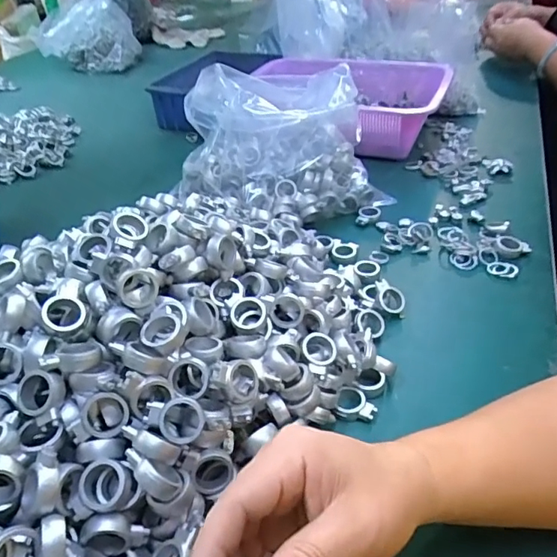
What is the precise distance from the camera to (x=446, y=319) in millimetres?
450

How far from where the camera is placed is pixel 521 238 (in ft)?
1.709

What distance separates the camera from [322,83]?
0.590 meters

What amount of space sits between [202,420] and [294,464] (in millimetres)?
86

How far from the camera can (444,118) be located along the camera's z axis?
75.5cm

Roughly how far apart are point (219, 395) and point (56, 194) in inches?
21.33

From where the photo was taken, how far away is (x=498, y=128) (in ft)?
2.423

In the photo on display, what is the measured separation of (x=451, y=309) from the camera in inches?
18.13

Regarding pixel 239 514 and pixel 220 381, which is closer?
pixel 239 514

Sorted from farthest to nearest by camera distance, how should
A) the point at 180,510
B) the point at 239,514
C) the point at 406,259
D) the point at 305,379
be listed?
the point at 406,259 > the point at 305,379 > the point at 180,510 > the point at 239,514

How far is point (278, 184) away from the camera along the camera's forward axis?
573 millimetres

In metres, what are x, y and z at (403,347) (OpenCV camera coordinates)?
(0.106, 0.059, 0.424)

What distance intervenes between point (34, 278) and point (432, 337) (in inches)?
12.58

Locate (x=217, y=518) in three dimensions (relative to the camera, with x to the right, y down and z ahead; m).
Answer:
(-0.025, 0.099, 0.201)

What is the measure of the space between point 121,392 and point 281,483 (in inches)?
4.50

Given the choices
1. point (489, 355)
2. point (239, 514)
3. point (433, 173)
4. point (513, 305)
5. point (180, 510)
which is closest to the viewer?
point (239, 514)

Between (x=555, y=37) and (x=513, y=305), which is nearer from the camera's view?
(x=513, y=305)

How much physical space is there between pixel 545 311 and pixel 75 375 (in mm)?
384

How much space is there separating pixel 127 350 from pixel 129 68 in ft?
3.304

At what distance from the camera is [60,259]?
1.112 feet

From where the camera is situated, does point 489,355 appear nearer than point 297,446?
No

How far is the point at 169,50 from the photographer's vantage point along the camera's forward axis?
1.214 meters

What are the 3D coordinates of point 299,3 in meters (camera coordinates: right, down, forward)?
(0.033, -0.434, 0.804)
